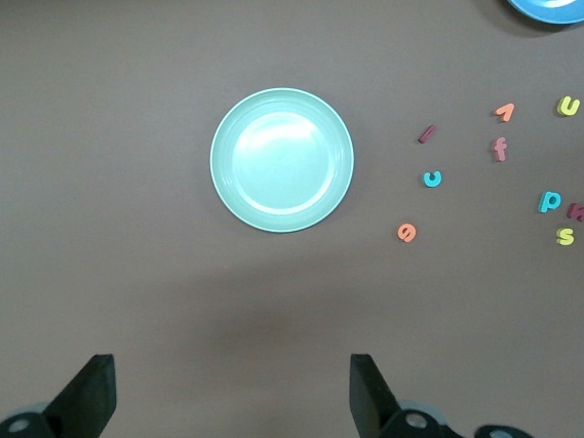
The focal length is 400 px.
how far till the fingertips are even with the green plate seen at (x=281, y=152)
41.1 centimetres ahead.
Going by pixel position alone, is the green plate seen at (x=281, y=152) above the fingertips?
Yes.
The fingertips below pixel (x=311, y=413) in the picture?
No.
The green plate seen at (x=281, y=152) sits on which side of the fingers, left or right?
For the green plate seen at (x=281, y=152), it's right.
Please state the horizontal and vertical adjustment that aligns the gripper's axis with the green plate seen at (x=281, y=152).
Move 4.2 centimetres right and 11.2 centimetres up.
